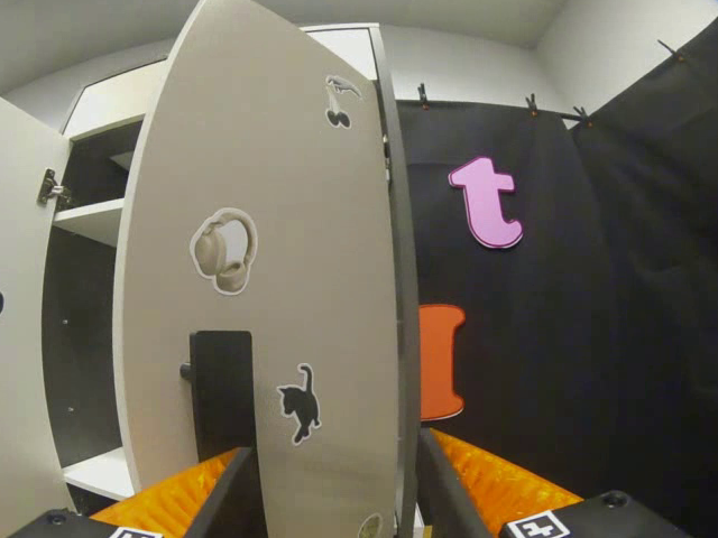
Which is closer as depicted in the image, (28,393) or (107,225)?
(28,393)

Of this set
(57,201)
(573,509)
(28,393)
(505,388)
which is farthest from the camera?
(505,388)

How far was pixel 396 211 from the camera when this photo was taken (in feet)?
1.20

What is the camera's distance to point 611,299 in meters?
0.83

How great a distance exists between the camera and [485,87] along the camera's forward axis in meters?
1.54

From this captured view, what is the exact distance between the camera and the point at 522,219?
0.91 meters

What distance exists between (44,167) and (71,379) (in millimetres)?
390

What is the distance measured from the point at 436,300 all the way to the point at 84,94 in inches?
36.56

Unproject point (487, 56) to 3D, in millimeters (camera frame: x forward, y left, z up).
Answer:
(1626, -766, 1383)

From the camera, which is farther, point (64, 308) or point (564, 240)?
point (564, 240)

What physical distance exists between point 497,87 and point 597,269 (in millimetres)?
1260

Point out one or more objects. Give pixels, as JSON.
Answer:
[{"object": "black handle", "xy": [221, 395]}]

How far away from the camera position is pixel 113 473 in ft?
1.25

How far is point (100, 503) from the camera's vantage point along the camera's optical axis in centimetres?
37.9

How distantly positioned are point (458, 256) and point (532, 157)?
0.46 m

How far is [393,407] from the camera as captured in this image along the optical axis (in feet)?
1.03

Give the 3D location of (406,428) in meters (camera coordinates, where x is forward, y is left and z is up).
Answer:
(0.314, -0.050, -0.174)

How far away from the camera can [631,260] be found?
79.1cm
